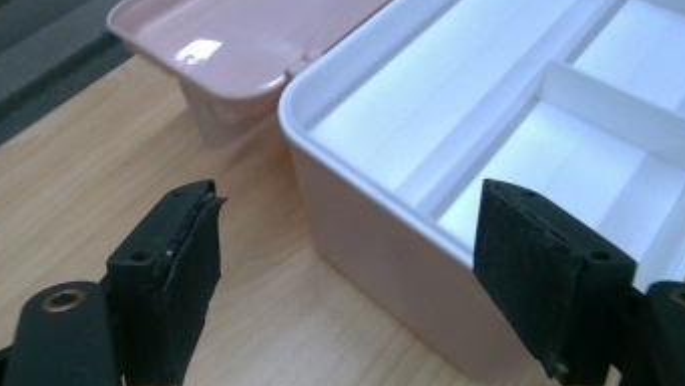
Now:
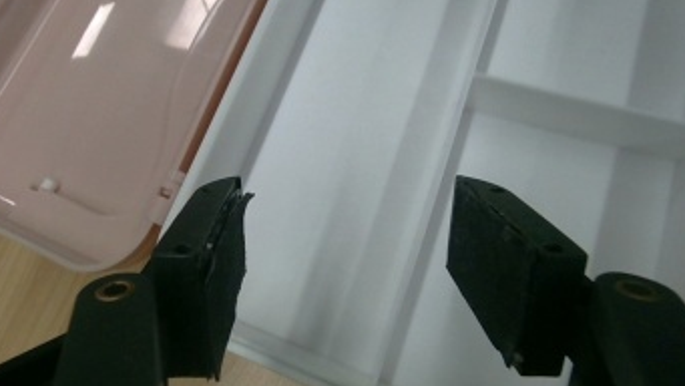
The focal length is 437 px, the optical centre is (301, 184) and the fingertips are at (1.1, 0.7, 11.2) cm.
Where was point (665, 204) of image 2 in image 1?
[670, 205]
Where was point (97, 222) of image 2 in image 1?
[228, 82]
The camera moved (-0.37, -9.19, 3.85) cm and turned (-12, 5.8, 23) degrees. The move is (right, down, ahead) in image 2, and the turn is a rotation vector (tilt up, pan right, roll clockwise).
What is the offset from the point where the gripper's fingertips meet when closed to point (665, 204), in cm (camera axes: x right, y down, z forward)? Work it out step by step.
Same point in image 1: (670, 205)
Lens distortion: small
Without the rotation = (670, 205) rotated by (12, -5.8, -23) degrees = (577, -17)
Shift in y = -17 - 204 = -221 px
Pixels from centre = -17 - 184 = -201 px
Depth = (focal length * move down - pixels from centre * move ahead) / shift = (437 * (-9.19) - (-201) * 3.85) / (-221) = (-4016.03 - (-773.85)) / (-221) = -3242.18 / (-221) = 14.7 cm
Right of the camera: about 12.4 cm
Down from the camera: about 0.7 cm
From the fingertips = (right, down, depth) - fingertips = (12.4, 0.7, 14.7) - (1.1, 0.7, 11.2) = (11.3, 0.0, 3.5) cm
Between the fingers? no
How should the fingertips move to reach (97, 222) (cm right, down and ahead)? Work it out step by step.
Same point in image 1: (228, 82)
Lens distortion: small
Without the rotation = (228, 82) rotated by (12, -5.8, -23) degrees = (119, 28)
Shift in y = 28 - 222 = -194 px
Pixels from centre = 28 - 184 = -156 px
Depth = (focal length * move down - pixels from centre * move ahead) / shift = (437 * (-9.19) - (-156) * 3.85) / (-194) = (-4016.03 - (-600.6)) / (-194) = -3415.43 / (-194) = 17.6 cm
Right of the camera = (x - centre x) * depth / focal length = (97 - 301) * 17.6 / 437 = -8.2 cm
Down from the camera = (y - centre y) * depth / focal length = (222 - 184) * 17.6 / 437 = 1.5 cm
From the fingertips = (right, down, depth) - fingertips = (-8.2, 1.5, 17.6) - (1.1, 0.7, 11.2) = (-9.3, 0.8, 6.4) cm
Between the fingers? no
